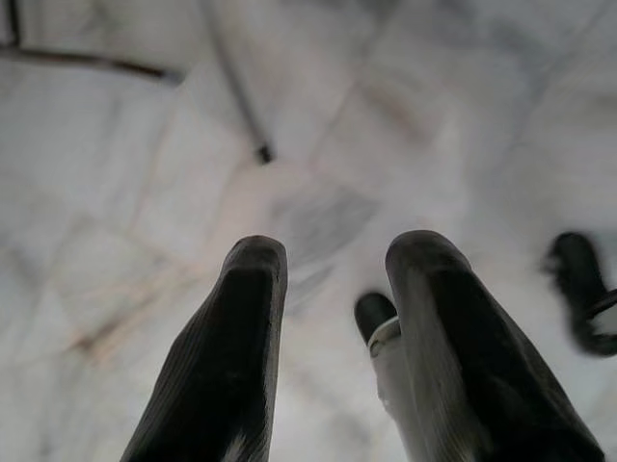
Depth estimate for the spot at column 94, row 278, please. Roughly is fine. Tell me briefly.
Roughly 73 cm from the viewpoint.
Looking at this photo, what's the depth of the spot at column 240, row 255? Roughly is fine. Tell me briefly.
8 cm, roughly.
How far from the camera would you say the spot at column 203, row 217 is? Roughly is fine. Tell me briefly.
Maybe 67 cm.
Work out which of the spot at column 182, row 220 and the spot at column 61, row 207 is closer to the camera. Tell me briefly.
The spot at column 182, row 220 is closer.
The spot at column 529, row 276: more than 100 cm from the lens or not?
nope
Can you tell how far the spot at column 568, row 261 is from the camera? Roughly is fine. Tell me briefly.
Around 60 cm.
